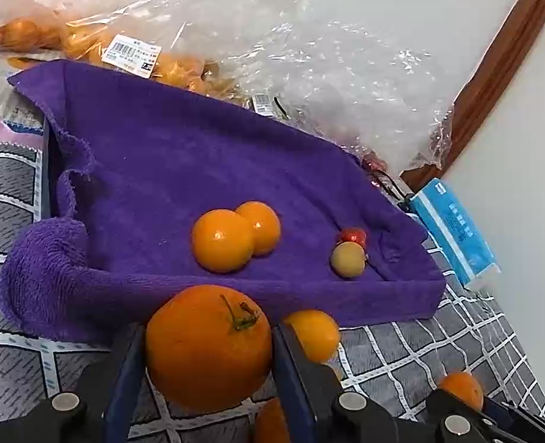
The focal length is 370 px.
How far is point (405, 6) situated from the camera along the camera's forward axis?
509 mm

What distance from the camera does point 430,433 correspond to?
0.070 meters

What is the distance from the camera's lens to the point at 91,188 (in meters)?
0.183

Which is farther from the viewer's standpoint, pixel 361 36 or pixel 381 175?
pixel 381 175

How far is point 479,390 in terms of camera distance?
0.666 ft

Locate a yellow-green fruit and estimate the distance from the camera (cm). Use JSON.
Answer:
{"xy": [348, 259], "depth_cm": 26.4}

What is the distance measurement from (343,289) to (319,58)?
307mm

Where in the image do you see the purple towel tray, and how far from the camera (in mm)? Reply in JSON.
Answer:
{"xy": [155, 160], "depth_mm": 247}

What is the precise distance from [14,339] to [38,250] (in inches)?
1.50

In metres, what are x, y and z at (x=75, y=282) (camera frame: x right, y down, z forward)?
(-0.065, 0.020, 0.107)

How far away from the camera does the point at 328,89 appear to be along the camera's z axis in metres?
0.410

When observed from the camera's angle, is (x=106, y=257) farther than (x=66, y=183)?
Yes

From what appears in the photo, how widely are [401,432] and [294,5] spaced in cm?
49.2

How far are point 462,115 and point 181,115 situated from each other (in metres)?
0.645

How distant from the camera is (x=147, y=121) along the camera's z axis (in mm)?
272

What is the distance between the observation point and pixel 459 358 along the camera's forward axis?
297 millimetres

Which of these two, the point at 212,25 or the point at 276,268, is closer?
the point at 276,268

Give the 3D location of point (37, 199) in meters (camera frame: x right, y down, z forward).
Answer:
(-0.123, -0.013, 0.164)

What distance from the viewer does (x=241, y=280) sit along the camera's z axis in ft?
0.508
